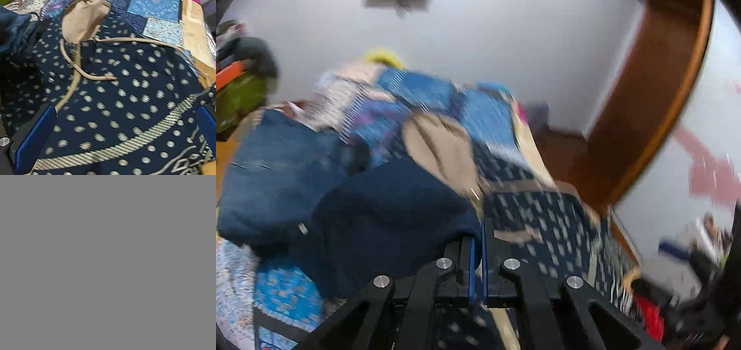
1. ok so the patchwork quilt at (157, 0) and the tan-lined hood at (84, 19), which one is further away from the camera in this shot
The patchwork quilt.
2. So how far away from us is the lifted sleeve at (16, 67) in this picture? Roughly is fine.
Approximately 340mm.
3. Can you estimate how far the large navy hooded jacket at (119, 105) is from the lifted sleeve at (16, 67)? Roughly is fine.
Approximately 255mm.
4. Not the pixel distance, the real one: how far is point (120, 26) from the patchwork quilt at (157, 0)? Roughly is fine.
Approximately 348mm.
5. How long would a straight line from the tan-lined hood at (84, 19) to point (9, 135) be? Roughly is fine.
Approximately 278mm.
